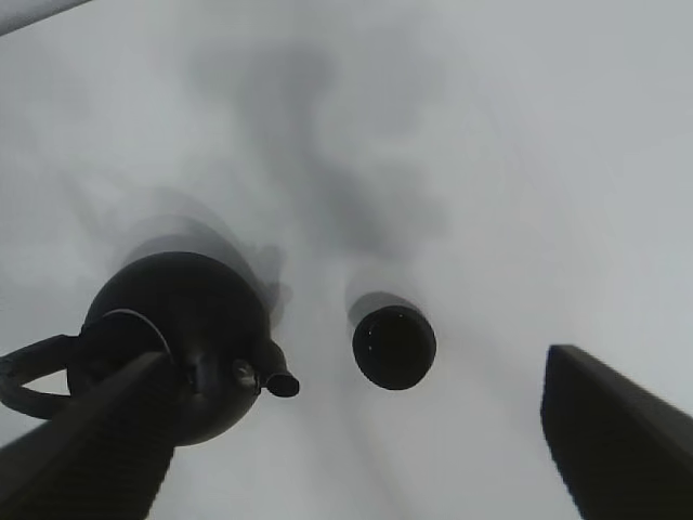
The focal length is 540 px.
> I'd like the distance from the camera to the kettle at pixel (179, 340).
11.1 inches.
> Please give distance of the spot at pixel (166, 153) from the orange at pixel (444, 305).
No orange visible.
